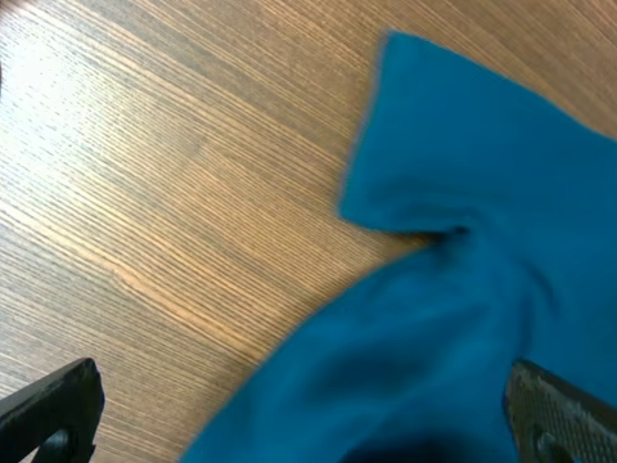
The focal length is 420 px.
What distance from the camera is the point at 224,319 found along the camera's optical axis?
25.2cm

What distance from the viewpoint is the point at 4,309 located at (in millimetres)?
221

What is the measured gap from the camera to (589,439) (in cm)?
6.8

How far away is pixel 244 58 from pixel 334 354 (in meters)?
0.19

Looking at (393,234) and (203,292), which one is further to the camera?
(393,234)

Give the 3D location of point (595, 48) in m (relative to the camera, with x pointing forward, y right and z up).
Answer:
(0.328, 0.227, 0.145)

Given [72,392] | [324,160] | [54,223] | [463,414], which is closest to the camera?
[72,392]

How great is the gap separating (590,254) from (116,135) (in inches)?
13.38

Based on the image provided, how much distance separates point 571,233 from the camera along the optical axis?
0.31m

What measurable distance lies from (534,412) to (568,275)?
27.1 centimetres

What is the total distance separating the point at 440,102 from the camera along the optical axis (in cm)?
27.7

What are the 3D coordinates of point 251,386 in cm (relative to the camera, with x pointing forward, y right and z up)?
(25.4, -3.5, -9.5)

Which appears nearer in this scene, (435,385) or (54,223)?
(54,223)

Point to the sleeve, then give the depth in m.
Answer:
[499, 269], 0.293 m

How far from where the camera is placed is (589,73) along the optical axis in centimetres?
32.6

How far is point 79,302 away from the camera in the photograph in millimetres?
231

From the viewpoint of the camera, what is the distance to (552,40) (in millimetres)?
316

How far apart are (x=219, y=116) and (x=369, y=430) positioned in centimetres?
21.9
